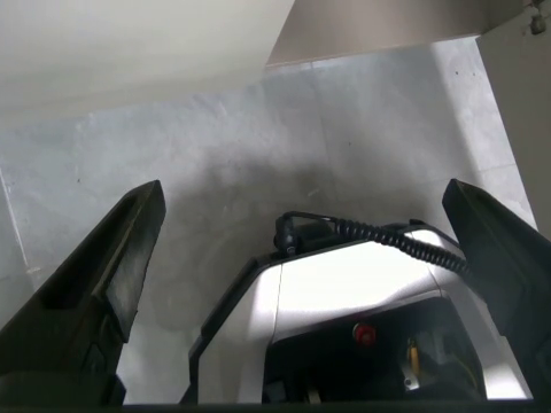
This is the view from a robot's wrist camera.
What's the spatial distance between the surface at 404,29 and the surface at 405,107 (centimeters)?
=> It comes to 17.6cm.
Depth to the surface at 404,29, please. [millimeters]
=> Somewhere near 576mm.
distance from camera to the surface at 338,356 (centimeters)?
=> Depth: 48.5cm.
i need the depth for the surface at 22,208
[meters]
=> Its depth is about 0.620m.
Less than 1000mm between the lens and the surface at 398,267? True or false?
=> True
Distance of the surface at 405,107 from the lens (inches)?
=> About 28.5in from the camera.
